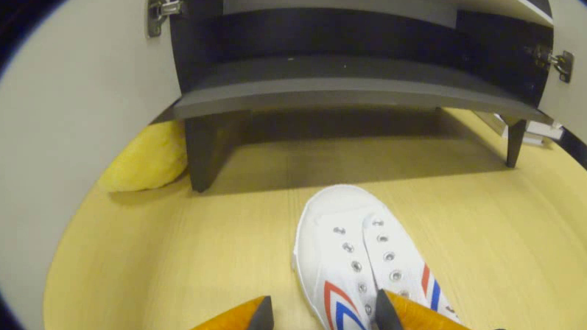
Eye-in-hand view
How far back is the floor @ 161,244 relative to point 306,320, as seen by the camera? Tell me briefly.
The difference in camera distance, the floor @ 161,244 minus point 306,320, is 0.076 m.
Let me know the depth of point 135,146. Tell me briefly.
Relative to the camera, point 135,146 sits at a depth of 0.228 m.
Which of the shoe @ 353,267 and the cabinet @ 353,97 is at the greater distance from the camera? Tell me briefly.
Of the two, the shoe @ 353,267 and the cabinet @ 353,97, the farther is the cabinet.
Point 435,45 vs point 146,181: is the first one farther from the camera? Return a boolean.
True
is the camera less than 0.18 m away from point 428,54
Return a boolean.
False
